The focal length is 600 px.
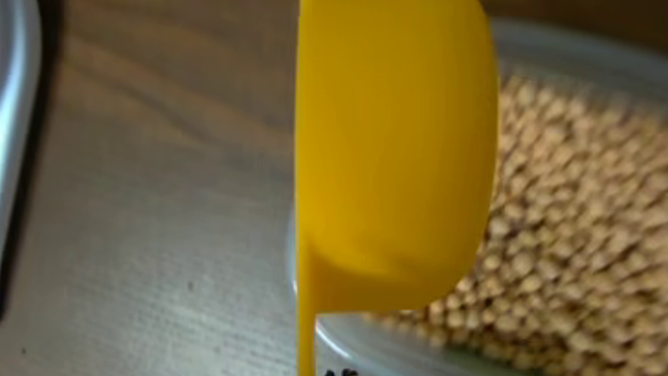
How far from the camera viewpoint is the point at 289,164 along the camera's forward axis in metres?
0.267

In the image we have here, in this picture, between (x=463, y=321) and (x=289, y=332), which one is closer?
(x=463, y=321)

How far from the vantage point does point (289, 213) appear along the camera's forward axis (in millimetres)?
269

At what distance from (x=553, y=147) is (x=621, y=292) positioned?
0.179 ft

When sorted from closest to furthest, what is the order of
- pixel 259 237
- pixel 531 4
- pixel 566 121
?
pixel 566 121 < pixel 531 4 < pixel 259 237

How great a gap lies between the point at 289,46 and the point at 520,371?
0.522ft

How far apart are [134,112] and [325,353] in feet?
0.470

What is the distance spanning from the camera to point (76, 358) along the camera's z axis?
0.982 feet

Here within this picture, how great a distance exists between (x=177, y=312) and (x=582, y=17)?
219mm

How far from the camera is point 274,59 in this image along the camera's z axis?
261 mm

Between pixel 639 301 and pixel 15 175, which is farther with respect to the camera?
pixel 15 175

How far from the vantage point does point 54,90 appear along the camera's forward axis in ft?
0.924

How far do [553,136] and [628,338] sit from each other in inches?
2.86

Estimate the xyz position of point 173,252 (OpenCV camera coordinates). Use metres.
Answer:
(-0.078, 0.031, 0.282)

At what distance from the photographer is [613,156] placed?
20.0cm

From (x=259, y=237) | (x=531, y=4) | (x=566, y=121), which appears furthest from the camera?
(x=259, y=237)

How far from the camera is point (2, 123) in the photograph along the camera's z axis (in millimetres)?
264

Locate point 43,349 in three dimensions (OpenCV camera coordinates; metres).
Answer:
(-0.155, 0.086, 0.302)

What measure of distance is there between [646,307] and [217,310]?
18.0cm

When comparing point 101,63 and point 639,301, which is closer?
point 639,301

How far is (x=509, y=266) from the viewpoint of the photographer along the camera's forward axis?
0.685ft

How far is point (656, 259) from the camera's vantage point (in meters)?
0.201

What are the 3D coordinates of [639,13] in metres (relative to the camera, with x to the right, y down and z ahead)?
(0.115, -0.065, 0.236)
